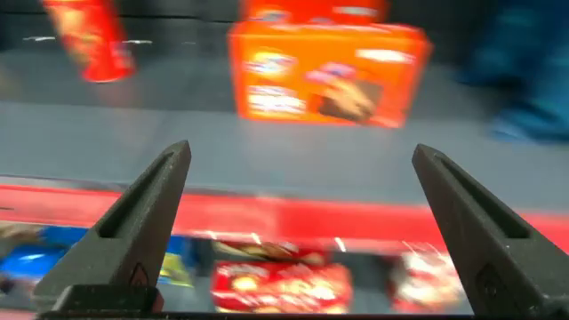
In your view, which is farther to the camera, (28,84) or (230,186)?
(28,84)

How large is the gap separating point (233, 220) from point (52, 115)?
27.7 centimetres

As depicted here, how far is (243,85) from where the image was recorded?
0.333 meters

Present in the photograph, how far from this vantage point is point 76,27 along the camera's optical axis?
14.45 inches

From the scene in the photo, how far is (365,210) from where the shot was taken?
270 mm

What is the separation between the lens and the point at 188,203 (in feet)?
0.903

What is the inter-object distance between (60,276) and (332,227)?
24.0 cm

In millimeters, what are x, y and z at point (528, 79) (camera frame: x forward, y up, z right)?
(334, 91, 283)

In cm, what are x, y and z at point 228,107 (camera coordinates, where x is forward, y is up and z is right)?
(37.9, 6.7, -7.0)

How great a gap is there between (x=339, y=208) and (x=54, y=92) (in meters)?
0.412

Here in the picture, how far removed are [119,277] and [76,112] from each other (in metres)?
0.381

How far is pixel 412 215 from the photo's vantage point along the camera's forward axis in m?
0.269

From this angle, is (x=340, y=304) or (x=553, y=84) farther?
(x=340, y=304)

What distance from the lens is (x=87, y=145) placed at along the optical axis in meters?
0.319

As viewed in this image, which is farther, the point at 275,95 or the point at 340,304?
the point at 340,304

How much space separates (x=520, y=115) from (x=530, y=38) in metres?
0.109

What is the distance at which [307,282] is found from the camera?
48.1 cm

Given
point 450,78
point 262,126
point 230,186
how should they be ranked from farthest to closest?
point 450,78
point 262,126
point 230,186

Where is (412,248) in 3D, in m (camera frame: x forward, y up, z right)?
(0.285, -0.088, 0.128)

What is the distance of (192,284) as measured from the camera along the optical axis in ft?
2.013

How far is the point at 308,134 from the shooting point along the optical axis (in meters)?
0.344

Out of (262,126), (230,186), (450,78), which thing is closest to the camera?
(230,186)

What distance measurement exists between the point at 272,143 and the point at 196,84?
170 mm
